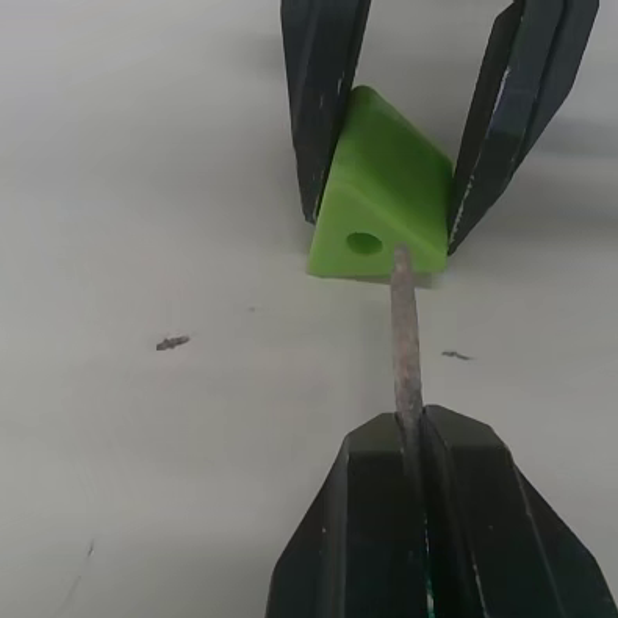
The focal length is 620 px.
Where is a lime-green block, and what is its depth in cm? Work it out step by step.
Position in the image: (385, 194)
Endpoints: (374, 274), (409, 122)
Apparent span = sqrt((409 - 374)^2 + (274 - 122)^2) = 156 px
Actual span ≈ 3.5 cm
Depth = focal length * actual span / apparent span = 620 * 3.5 / 156 = 13.9 cm
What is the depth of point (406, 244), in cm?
13.7
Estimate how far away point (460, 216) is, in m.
0.138
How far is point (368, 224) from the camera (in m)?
0.135
